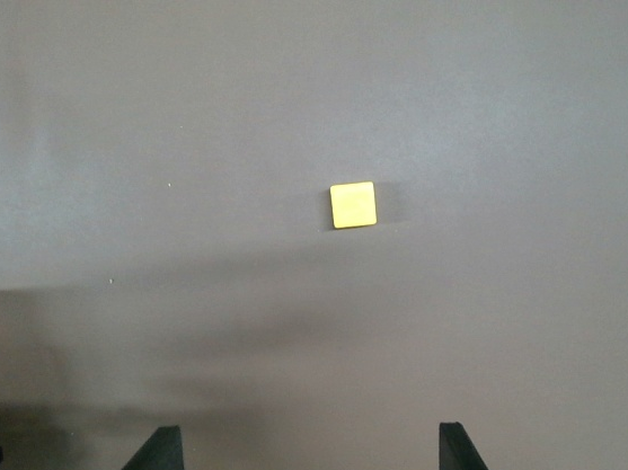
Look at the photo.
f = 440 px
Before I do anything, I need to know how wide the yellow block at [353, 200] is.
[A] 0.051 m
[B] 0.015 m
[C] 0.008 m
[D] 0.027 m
A
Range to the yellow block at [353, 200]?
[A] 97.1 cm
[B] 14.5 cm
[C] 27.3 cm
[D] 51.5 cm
D
